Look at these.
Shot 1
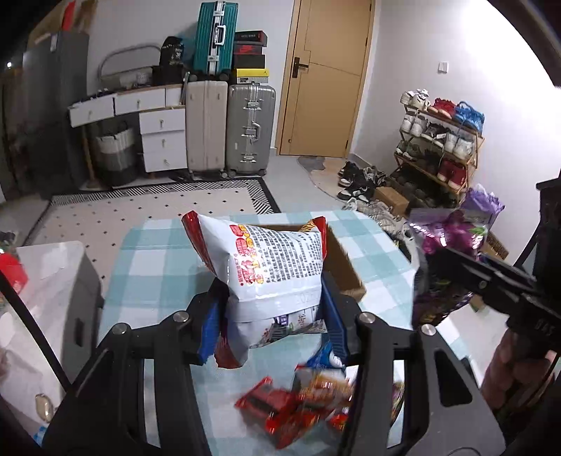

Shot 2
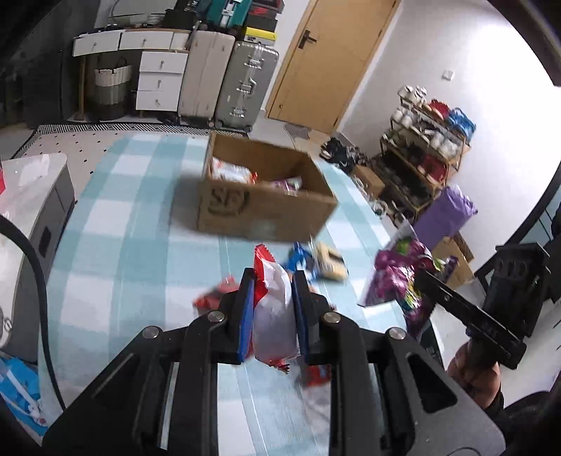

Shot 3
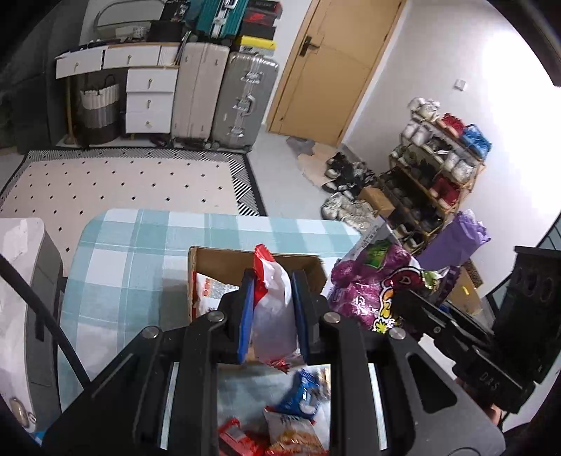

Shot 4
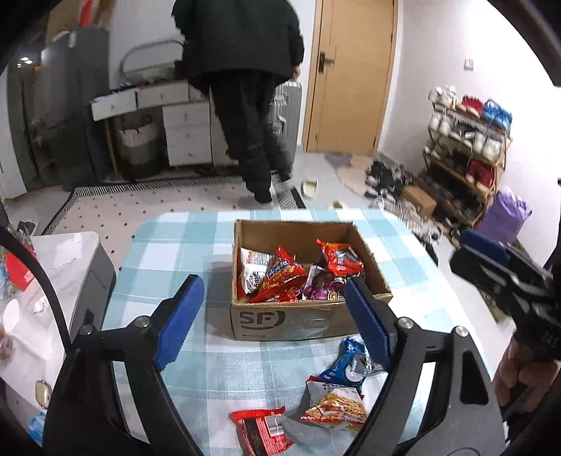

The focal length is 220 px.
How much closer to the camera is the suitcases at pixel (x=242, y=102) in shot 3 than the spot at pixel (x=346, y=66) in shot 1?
58 cm
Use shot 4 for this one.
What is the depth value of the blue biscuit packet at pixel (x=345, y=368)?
approximately 23 cm
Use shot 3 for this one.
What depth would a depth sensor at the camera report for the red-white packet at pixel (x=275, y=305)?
approximately 10 cm
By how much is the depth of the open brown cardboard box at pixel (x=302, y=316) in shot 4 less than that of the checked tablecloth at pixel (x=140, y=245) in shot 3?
12 cm
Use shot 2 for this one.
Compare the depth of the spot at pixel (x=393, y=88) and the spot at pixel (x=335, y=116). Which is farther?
the spot at pixel (x=335, y=116)
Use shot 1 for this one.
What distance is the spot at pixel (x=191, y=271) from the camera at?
approximately 44 cm
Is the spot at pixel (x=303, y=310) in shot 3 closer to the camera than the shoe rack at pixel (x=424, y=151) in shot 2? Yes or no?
yes
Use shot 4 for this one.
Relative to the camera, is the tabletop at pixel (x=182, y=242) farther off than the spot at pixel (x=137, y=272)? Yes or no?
yes
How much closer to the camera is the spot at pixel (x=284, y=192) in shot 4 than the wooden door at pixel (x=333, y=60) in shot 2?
34 cm
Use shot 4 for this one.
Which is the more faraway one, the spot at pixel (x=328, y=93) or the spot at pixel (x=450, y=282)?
the spot at pixel (x=328, y=93)
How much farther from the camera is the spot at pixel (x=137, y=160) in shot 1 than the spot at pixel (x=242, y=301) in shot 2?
142 cm
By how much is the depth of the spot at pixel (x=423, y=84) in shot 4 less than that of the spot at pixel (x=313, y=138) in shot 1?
87 cm
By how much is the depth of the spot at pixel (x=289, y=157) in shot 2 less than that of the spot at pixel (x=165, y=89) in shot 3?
66 cm
